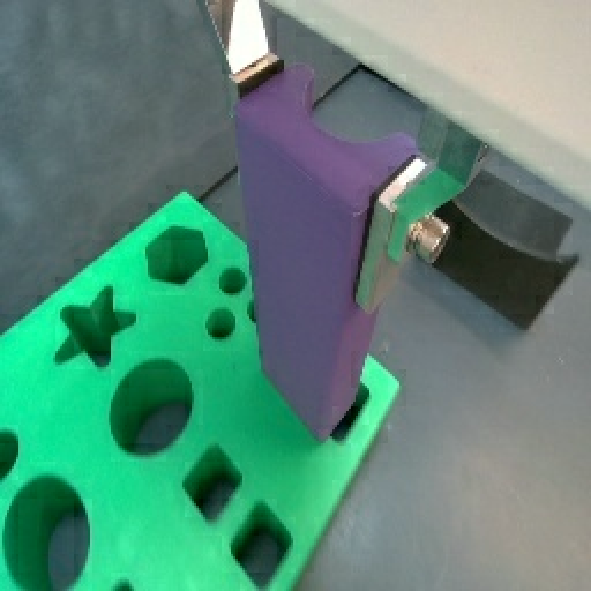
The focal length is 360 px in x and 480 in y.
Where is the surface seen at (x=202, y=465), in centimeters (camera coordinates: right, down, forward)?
(-5.4, 7.9, 22.7)

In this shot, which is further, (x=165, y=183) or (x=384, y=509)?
(x=165, y=183)

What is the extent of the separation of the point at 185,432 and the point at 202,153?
25.4 centimetres

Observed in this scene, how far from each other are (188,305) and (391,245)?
198 millimetres

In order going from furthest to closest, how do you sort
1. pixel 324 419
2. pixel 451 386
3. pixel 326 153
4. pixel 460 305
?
pixel 460 305, pixel 451 386, pixel 324 419, pixel 326 153

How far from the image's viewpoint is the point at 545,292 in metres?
0.311

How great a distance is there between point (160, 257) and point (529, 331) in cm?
34.6

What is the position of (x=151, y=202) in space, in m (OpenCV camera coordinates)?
(-0.139, -0.073, 0.365)

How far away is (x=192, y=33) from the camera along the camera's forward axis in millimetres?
392

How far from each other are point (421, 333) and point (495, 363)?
67 millimetres

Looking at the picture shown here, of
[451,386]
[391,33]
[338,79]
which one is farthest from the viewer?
[338,79]

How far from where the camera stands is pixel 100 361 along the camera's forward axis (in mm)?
299

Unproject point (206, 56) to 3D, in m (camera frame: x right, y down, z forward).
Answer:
(-0.092, -0.203, 0.402)

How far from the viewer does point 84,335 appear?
0.287m

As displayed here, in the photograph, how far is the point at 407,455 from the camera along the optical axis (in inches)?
10.92

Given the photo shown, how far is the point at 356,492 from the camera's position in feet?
0.861

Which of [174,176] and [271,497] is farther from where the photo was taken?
[174,176]

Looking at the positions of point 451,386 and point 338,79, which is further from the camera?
point 338,79

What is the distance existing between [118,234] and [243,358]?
17.9cm

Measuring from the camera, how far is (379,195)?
0.340 feet

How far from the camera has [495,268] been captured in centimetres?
33.1

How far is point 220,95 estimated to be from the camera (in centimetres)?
41.2

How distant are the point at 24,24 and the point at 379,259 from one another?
0.354m
